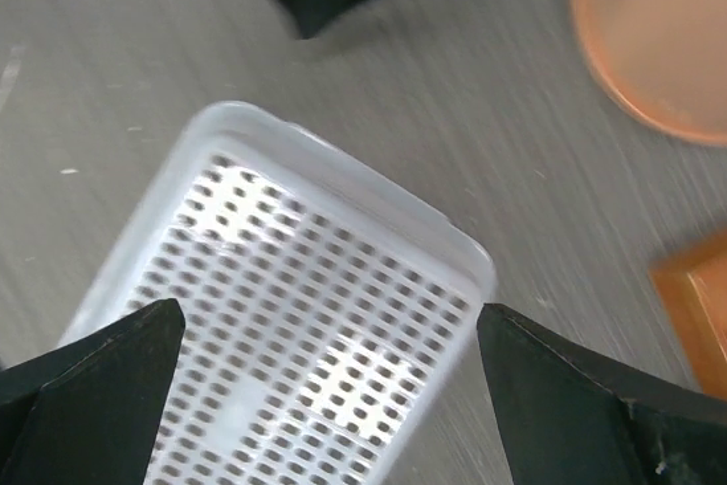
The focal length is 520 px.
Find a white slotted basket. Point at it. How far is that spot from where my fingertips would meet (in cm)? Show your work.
Where the fingertips would meet: at (328, 313), depth ≈ 14.9 cm
White slotted basket: at (330, 292), depth ≈ 40.3 cm
Forward = object depth - fingertip depth = 40.3 - 14.9 = 25.4 cm
Right of the fingertips ≈ -0.2 cm
Down from the fingertips ≈ 1.4 cm
Distance = √(forward² + right² + down²) = √(25.4² + (-0.2)² + 1.4²) = 25.4 cm
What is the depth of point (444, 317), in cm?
40.9
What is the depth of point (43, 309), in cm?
39.1
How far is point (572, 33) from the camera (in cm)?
40.3
